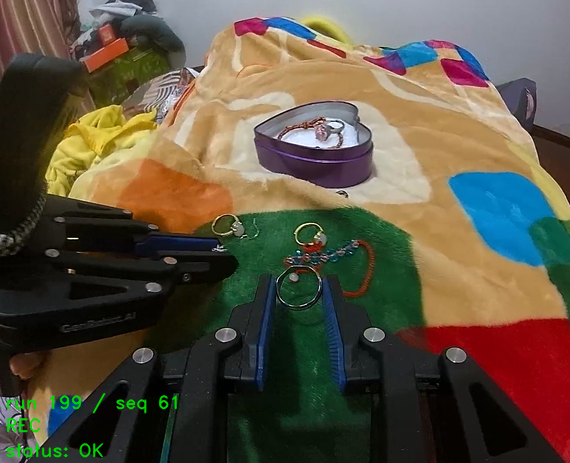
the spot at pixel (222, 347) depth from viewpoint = 7.5 cm
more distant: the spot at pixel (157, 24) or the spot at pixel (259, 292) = the spot at pixel (157, 24)
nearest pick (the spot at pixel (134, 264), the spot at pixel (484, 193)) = the spot at pixel (134, 264)
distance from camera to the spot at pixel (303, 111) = 24.7 cm
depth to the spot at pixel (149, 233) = 15.2 cm
